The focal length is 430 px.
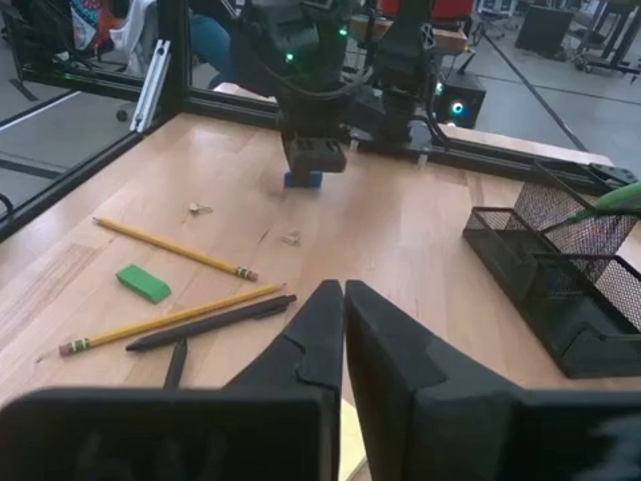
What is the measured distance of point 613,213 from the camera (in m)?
0.406

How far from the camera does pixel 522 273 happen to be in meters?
0.426

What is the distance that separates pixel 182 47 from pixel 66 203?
1.108ft

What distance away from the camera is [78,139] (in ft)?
7.762

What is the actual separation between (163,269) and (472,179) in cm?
46.3

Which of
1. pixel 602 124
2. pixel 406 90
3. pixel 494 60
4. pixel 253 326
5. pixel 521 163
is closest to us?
pixel 253 326

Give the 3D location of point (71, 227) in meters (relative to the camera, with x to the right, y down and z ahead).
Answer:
(-0.254, -0.013, 0.427)

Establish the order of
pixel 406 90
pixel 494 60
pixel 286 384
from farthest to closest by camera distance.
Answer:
pixel 494 60 → pixel 406 90 → pixel 286 384

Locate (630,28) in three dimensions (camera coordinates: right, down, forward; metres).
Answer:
(3.085, -2.106, 4.404)

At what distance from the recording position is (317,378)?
0.062 m

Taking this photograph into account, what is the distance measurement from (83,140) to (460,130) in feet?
7.374

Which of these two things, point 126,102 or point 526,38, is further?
point 526,38

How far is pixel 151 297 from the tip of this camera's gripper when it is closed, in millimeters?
293

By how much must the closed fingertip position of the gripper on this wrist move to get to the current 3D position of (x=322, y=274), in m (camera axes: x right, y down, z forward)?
(-0.004, 0.015, 0.315)

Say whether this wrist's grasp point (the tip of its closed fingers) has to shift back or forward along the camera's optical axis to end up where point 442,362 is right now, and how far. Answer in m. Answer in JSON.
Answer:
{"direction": "back", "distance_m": 0.041}

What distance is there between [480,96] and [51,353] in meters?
2.721

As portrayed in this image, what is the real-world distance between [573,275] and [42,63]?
2.773 ft

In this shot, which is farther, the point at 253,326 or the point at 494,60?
the point at 494,60

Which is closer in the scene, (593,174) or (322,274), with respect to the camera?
(322,274)

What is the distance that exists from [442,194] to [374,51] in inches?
8.74

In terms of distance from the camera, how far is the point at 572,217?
0.441 m

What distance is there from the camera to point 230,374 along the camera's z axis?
317 millimetres

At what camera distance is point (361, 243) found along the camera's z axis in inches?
18.78

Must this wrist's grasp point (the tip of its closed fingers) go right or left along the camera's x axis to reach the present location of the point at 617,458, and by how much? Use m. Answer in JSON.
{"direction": "right", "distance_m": 0.019}

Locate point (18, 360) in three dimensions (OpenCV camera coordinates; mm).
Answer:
(-217, 86, 298)

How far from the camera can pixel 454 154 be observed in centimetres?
67.5

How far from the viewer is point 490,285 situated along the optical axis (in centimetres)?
45.1
